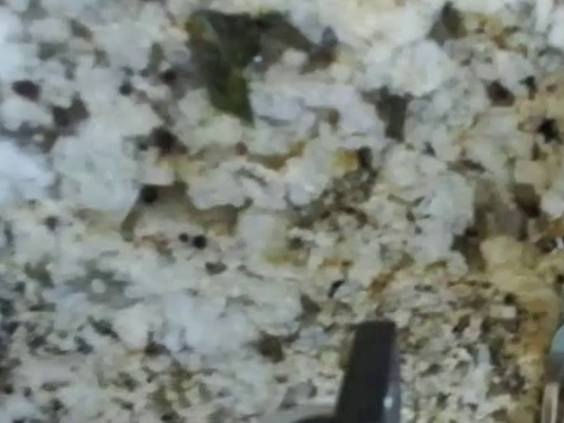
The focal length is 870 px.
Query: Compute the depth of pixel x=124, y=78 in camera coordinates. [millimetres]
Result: 226 millimetres.
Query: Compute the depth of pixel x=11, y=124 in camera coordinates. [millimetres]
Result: 236 millimetres.
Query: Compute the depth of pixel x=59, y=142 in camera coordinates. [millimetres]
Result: 236 millimetres.
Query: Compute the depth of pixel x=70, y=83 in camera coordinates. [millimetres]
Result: 229 millimetres.
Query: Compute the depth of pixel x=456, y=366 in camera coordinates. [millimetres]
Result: 240 millimetres.
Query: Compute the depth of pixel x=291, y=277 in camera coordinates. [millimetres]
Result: 238 millimetres.
